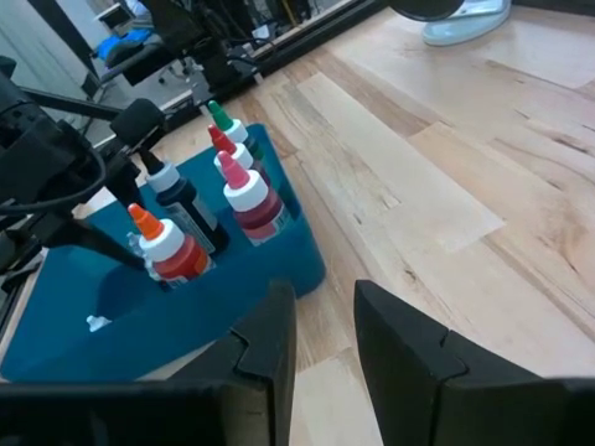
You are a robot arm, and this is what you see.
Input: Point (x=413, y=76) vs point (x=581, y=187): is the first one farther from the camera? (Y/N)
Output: Y
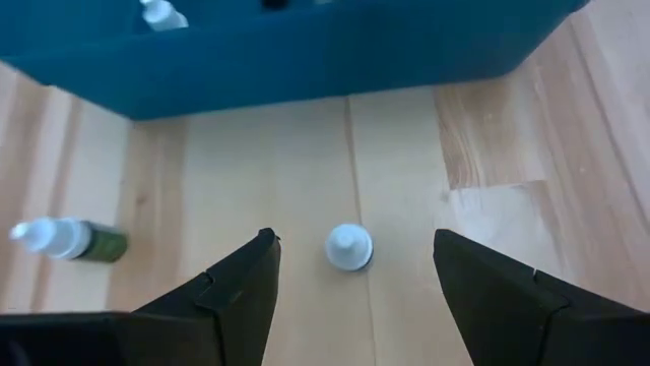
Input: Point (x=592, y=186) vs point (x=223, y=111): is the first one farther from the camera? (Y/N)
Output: N
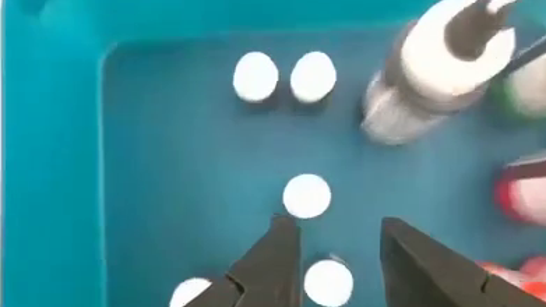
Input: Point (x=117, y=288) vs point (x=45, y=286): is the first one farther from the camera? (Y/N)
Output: Y
